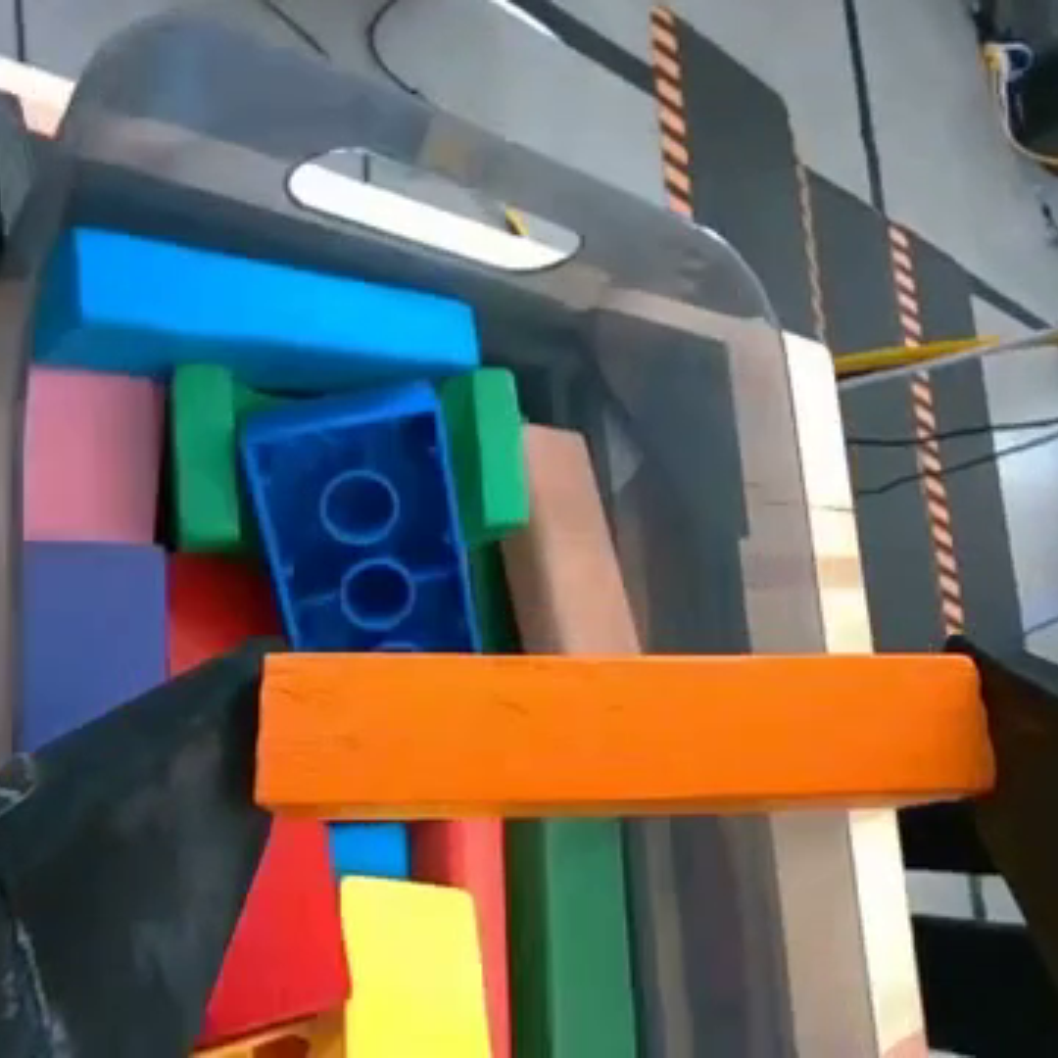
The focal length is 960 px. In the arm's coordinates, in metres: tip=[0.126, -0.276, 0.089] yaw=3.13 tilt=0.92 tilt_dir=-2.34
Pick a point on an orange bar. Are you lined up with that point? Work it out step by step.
Orange bar: at (621, 733)
Spot straight below the gripper: (640, 685)
Gap right in the image ~ -0.015 m
Gap up in the image ~ -0.005 m
Image right, in the arm's axes = (cos(yaw), sin(yaw)) = (cos(3.13), sin(3.13)) = (-1.000, 0.012)
Image up, in the arm's axes = (-sin(yaw), cos(yaw)) = (-0.012, -1.000)
Move = gap right * image right + gap up * image up = -0.015 * (-1.000, 0.012) + (-0.005) * (-0.012, -1.000) = (0.015, 0.005) m
Goal = tip + move = (0.126, -0.276) + (0.015, 0.005) = (0.141, -0.271) m
Length of the move = sqrt(0.015**2 + 0.005**2) = 0.016 m
Lined up (within 0.02 m)? 0.016 < 0.02, so yes
